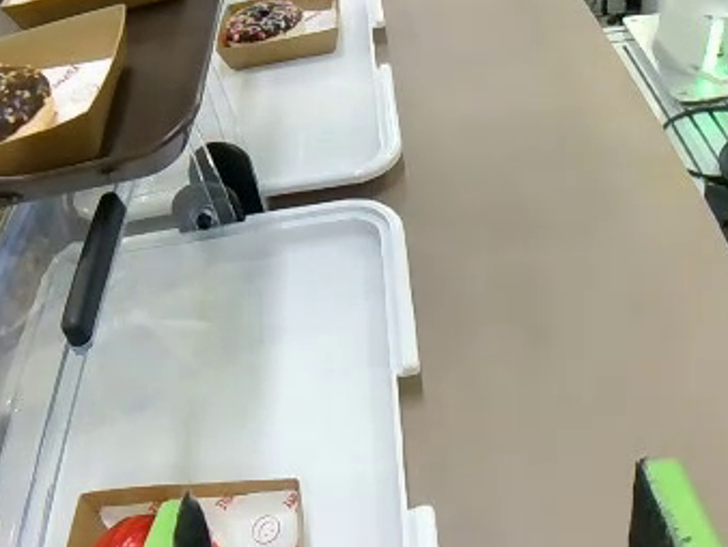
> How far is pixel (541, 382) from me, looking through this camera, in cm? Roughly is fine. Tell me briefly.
Seen from the camera, pixel (541, 382) lies at a depth of 51 cm.
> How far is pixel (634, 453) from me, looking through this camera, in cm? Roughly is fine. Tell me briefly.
Seen from the camera, pixel (634, 453) lies at a depth of 45 cm.
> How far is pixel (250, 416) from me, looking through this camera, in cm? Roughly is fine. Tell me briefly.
Seen from the camera, pixel (250, 416) lies at a depth of 51 cm.
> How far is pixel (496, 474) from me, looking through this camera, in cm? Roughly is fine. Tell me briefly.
Seen from the camera, pixel (496, 474) lies at a depth of 46 cm.
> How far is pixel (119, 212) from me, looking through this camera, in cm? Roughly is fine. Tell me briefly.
Seen from the camera, pixel (119, 212) lies at a depth of 38 cm.
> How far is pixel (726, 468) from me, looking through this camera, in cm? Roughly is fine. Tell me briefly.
Seen from the camera, pixel (726, 468) lies at a depth of 43 cm.
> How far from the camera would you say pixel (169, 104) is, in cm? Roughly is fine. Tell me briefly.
The camera sees pixel (169, 104) at a depth of 44 cm.
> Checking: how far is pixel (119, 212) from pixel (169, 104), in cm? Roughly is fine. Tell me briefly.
Between pixel (119, 212) and pixel (169, 104), the distance is 9 cm.
